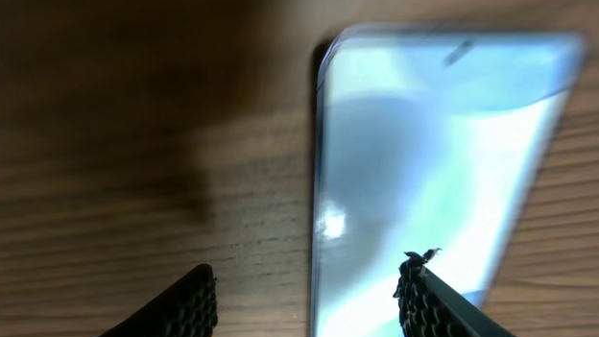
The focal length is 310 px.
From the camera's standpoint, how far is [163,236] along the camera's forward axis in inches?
4.27

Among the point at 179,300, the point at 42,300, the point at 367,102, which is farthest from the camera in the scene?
the point at 42,300

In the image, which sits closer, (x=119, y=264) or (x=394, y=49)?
(x=394, y=49)

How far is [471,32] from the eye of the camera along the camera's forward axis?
9.2 cm

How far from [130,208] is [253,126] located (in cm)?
5.0

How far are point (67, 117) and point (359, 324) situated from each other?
13.4 cm

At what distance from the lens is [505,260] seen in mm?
139

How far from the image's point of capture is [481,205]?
11.8 cm

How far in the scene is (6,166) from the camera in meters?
0.09

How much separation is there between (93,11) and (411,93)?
3.45 inches

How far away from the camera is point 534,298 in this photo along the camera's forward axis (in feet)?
0.51

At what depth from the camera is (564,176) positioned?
0.12m

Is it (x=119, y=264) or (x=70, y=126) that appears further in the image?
(x=119, y=264)

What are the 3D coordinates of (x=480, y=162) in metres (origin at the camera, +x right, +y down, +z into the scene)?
(0.063, -0.002, 0.108)

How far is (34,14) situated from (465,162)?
13.0 cm

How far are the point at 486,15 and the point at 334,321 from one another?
126 mm

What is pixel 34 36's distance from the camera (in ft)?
0.25

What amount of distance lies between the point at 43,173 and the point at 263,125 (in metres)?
0.07

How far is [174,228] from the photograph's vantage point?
0.353ft

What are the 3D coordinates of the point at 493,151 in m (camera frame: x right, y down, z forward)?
(0.067, -0.006, 0.107)

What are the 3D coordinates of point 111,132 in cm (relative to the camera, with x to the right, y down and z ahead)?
(-5.5, -1.1, 9.0)

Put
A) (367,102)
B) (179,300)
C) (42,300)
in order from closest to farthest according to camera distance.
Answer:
(179,300) < (367,102) < (42,300)
